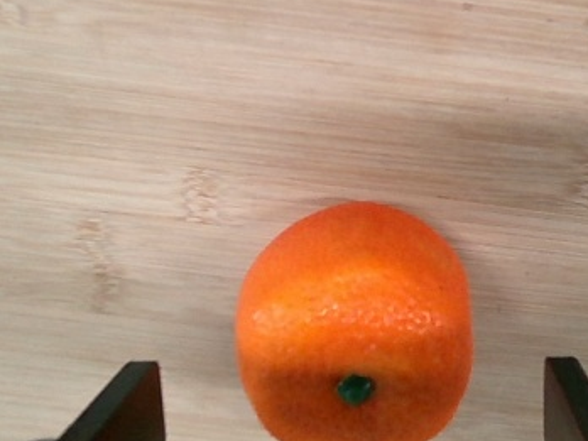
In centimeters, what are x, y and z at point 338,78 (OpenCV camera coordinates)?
(1.3, -4.2, 19.3)

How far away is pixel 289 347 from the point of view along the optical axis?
0.171 metres

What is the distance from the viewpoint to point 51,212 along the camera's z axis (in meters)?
0.226

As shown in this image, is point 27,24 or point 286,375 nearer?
point 286,375

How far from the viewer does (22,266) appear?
0.236 metres

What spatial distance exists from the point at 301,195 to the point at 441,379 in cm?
7.3

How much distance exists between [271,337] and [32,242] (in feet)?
0.334

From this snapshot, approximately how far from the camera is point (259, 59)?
19.5 cm

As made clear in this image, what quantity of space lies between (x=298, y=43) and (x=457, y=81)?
48 mm

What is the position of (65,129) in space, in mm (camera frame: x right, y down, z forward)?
(-70, -29, 214)

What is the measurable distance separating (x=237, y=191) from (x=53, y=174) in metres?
0.059

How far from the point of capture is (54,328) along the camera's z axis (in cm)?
24.5

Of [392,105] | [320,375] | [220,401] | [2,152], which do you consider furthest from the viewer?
[220,401]

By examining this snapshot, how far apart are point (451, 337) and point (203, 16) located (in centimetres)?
11.5

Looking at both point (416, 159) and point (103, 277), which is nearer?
point (416, 159)

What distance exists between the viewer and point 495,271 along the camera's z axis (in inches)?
8.21

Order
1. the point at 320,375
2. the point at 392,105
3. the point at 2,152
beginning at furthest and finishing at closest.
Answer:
the point at 2,152, the point at 392,105, the point at 320,375

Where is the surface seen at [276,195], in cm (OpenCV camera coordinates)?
(-0.5, -0.8, 21.1)

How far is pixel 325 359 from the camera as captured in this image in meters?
0.170

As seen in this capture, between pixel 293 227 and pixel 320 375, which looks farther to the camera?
pixel 293 227

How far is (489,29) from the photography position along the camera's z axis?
0.179 m

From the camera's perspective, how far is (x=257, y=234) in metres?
0.217
